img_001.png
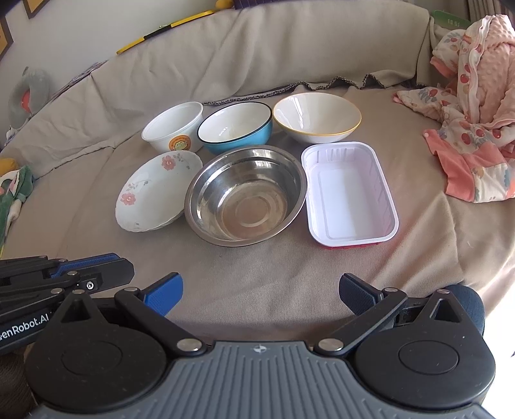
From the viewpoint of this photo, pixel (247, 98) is 60.9 cm away.
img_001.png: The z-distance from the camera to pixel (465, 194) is 27.8 cm.
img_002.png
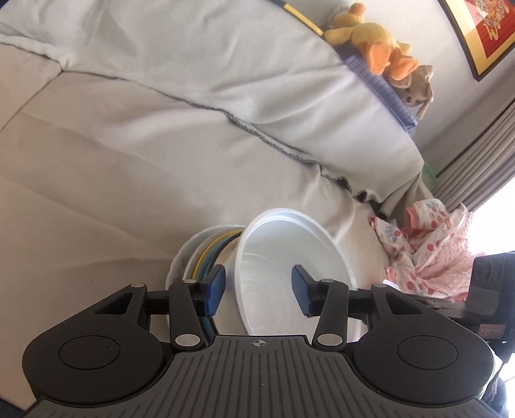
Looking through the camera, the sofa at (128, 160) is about 28.3 cm away.
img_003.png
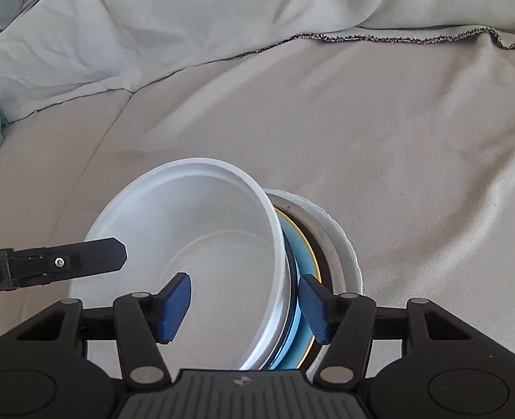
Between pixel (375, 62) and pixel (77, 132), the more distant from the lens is pixel (77, 132).
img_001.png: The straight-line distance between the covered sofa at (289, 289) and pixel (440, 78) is 66.6 cm.
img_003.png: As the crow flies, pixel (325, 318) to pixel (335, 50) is 41.8 cm.
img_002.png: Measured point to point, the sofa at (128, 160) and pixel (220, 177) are 14.8 cm apart.
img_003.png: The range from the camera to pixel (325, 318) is 9.4 cm.
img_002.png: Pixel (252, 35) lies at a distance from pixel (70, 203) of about 44.0 cm.
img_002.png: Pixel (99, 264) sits 20.0 cm from the camera.
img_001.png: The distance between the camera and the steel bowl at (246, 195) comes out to 38.1 cm.
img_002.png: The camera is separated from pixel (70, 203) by 20.8 cm.
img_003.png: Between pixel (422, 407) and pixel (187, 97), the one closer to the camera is pixel (422, 407).
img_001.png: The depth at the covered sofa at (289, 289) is 29.0 cm.
